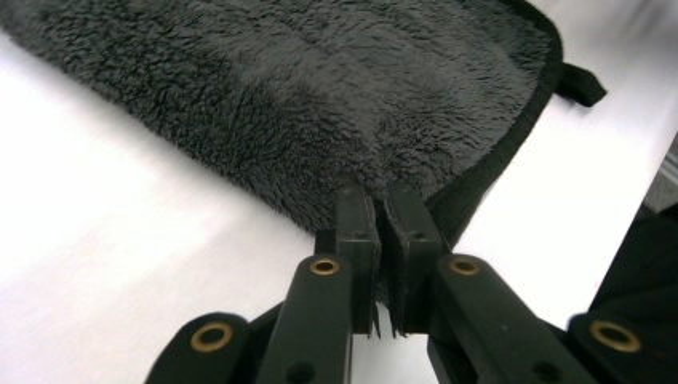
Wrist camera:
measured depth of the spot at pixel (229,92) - 11.8 centimeters
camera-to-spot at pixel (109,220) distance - 12.1 centimeters
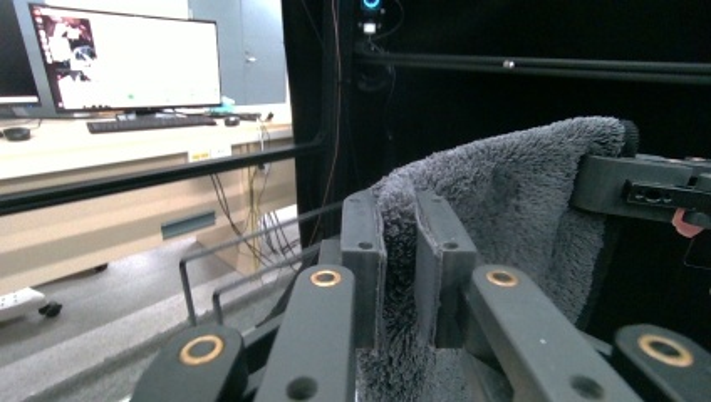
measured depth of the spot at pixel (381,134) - 147.2 centimeters
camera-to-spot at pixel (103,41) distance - 132.5 centimeters
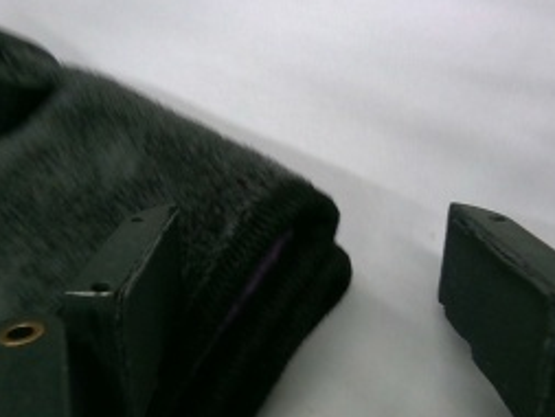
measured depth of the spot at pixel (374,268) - 12.1 centimeters
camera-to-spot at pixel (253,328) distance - 8.7 centimeters
